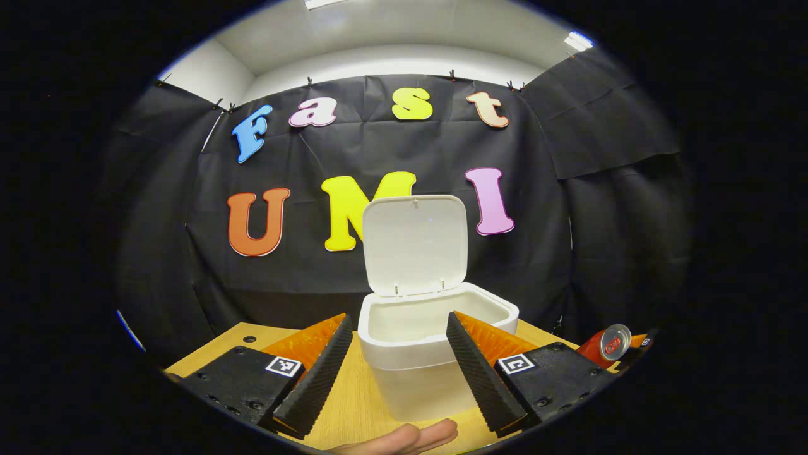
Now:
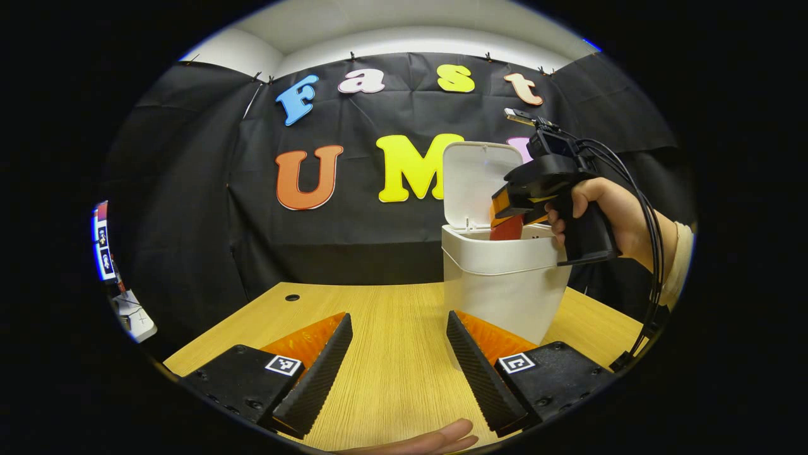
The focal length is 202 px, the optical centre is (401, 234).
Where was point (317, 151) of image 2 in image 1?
[265, 194]
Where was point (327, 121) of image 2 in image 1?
[277, 159]
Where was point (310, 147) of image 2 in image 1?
[259, 189]
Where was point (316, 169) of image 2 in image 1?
[264, 213]
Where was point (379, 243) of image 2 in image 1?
[326, 293]
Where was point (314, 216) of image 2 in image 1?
[264, 263]
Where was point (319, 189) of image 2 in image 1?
[267, 235]
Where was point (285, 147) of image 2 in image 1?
[237, 187]
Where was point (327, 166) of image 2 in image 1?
[274, 211]
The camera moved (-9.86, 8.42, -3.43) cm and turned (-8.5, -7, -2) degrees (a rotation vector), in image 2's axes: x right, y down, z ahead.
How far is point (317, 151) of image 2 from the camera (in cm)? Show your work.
Same point in image 1: (265, 194)
Lens distortion: too large to triangulate
Depth by eye ≈ 68.2 cm
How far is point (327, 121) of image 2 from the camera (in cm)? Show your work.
Same point in image 1: (277, 159)
Lens distortion: too large to triangulate
Depth by eye ≈ 67.6 cm
